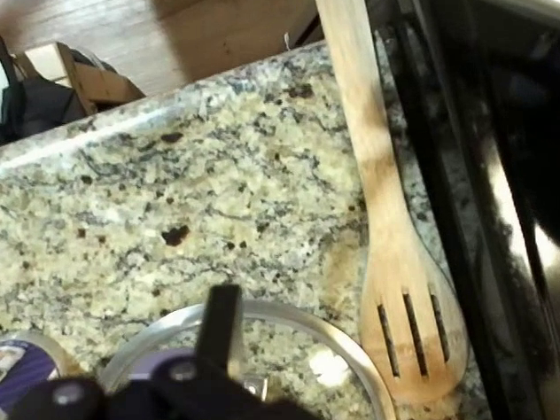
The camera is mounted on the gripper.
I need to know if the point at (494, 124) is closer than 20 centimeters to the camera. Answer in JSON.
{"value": false}
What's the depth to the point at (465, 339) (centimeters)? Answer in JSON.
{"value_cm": 35.0}
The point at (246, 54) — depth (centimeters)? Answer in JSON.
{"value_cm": 117.8}
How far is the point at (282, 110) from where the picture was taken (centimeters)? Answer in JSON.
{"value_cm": 33.8}
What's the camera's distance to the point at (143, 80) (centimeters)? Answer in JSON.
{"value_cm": 118.8}
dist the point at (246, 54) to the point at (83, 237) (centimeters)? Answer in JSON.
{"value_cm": 88.4}
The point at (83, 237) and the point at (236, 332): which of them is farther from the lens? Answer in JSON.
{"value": "point at (83, 237)"}
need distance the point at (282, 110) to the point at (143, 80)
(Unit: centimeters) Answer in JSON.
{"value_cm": 90.3}
